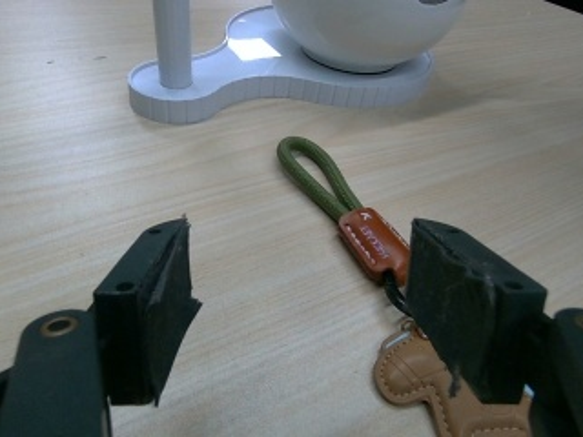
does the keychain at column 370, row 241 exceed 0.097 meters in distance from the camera yes
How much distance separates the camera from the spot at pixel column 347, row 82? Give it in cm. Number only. 27.2
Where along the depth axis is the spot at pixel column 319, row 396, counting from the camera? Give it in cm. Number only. 13.0
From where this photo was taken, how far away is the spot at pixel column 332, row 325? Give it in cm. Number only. 15.1
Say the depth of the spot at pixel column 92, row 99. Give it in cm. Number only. 23.5
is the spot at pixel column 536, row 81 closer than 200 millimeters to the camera no
